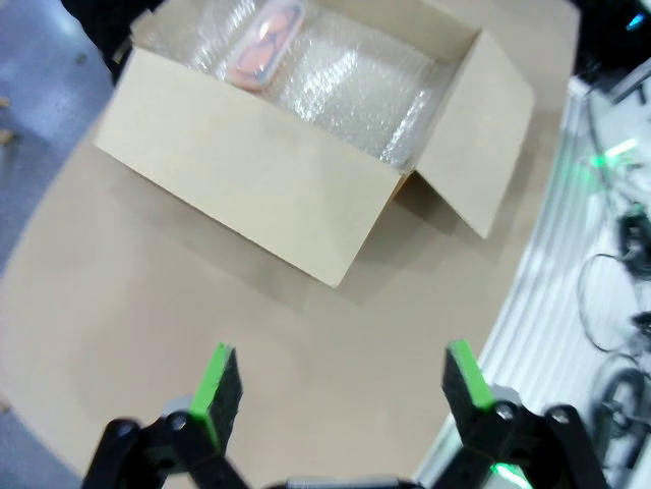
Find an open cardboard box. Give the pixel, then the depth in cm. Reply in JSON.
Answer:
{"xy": [265, 193], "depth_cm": 35.2}

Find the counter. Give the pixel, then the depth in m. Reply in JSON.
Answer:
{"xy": [153, 326], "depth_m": 0.384}

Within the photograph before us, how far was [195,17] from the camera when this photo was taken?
404 millimetres

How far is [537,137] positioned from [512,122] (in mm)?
124

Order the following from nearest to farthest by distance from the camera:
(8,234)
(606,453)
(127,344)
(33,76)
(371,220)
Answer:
(371,220), (127,344), (606,453), (8,234), (33,76)

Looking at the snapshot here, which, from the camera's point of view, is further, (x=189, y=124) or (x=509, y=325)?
(x=509, y=325)

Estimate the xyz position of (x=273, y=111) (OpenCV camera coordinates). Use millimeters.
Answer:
(-50, -134, 338)

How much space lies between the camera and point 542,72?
1.661 feet

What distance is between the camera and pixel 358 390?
1.274 feet

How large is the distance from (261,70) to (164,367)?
37.5 cm

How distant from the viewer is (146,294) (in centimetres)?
39.0

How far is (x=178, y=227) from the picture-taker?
40.9cm

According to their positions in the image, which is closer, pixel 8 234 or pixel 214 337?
pixel 214 337

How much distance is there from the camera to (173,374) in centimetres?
37.5

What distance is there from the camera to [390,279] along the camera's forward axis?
0.42 meters

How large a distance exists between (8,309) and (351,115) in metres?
0.53

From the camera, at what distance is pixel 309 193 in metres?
0.35

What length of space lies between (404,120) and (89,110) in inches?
63.37

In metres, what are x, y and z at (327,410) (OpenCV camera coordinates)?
(0.002, 0.176, 0.382)
